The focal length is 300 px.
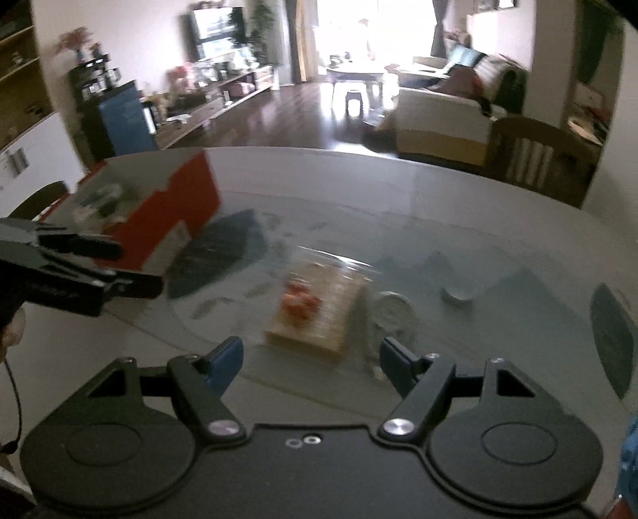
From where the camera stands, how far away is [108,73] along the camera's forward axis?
1.481 m

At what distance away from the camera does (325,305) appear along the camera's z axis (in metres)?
0.289

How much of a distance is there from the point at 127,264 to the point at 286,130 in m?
2.727

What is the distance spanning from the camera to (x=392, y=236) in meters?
0.389

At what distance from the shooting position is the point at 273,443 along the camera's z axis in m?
0.054

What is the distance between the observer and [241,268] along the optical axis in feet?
1.220

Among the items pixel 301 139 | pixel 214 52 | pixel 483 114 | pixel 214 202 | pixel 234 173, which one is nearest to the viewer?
pixel 214 202

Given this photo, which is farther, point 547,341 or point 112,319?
point 112,319

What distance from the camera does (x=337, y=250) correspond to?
38.0 centimetres

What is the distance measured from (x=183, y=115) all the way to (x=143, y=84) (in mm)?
574

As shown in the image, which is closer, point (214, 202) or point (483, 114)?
point (214, 202)

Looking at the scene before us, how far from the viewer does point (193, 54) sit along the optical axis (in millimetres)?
2500

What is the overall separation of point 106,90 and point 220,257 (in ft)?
7.637

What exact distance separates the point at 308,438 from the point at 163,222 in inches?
14.52

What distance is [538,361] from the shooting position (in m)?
0.245

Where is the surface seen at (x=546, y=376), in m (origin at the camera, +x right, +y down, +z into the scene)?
(0.249, 0.108, 0.231)

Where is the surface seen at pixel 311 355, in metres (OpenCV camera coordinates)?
(-0.002, 0.079, 0.283)

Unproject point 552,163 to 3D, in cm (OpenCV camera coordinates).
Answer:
(161.7, -75.9, 142.6)

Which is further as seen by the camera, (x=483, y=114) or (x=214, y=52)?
(x=214, y=52)

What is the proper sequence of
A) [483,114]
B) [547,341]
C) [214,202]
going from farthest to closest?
[483,114] → [214,202] → [547,341]

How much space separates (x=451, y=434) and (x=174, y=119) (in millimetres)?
2993

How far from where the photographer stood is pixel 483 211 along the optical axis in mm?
415

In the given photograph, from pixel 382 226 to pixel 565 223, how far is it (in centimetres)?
36.0
